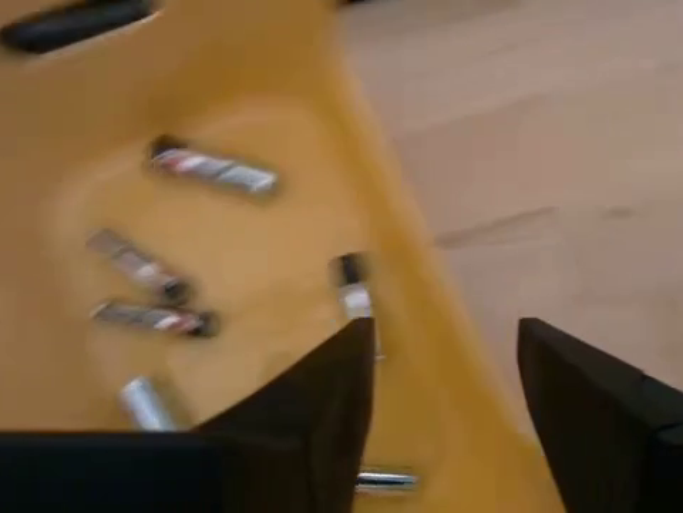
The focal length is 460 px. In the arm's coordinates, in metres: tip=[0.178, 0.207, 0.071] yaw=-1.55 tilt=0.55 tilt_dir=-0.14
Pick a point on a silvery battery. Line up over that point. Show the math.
Silvery battery: at (140, 396)
Going straight down, the gripper lands at: (416, 345)
Error right in the picture ≈ -0.103 m
Error up in the picture ≈ -0.019 m
Picture right, in the arm's axes = (cos(yaw), sin(yaw)) = (cos(-1.55), sin(-1.55)) = (0.021, -1.000)
Picture up, in the arm's axes = (-sin(yaw), cos(yaw)) = (1.000, 0.021)
Move = error right × picture right + error up × picture up = -0.103 × (0.021, -1.000) + (-0.019) × (1.000, 0.021) = (-0.021, 0.103) m
Goal = tip + move = (0.178, 0.207) + (-0.021, 0.103) = (0.157, 0.310) m
Distance to move = √((-0.021)² + 0.103²) = 0.105 m
Lined up before the move (within 0.02 m)? 0.105 ≥ 0.02, so no
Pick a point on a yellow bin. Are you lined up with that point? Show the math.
Yellow bin: at (222, 73)
Going straight down, the gripper lands at: (416, 345)
Error right in the picture ≈ -0.073 m
Error up in the picture ≈ 0.097 m
Picture right, in the arm's axes = (cos(yaw), sin(yaw)) = (cos(-1.55), sin(-1.55)) = (0.021, -1.000)
Picture up, in the arm's axes = (-sin(yaw), cos(yaw)) = (1.000, 0.021)
Move = error right × picture right + error up × picture up = -0.073 × (0.021, -1.000) + 0.097 × (1.000, 0.021) = (0.095, 0.075) m
Goal = tip + move = (0.178, 0.207) + (0.095, 0.075) = (0.273, 0.282) m
Distance to move = √(0.095² + 0.075²) = 0.121 m
Lined up (within 0.02 m)? 0.121 ≥ 0.02, so no
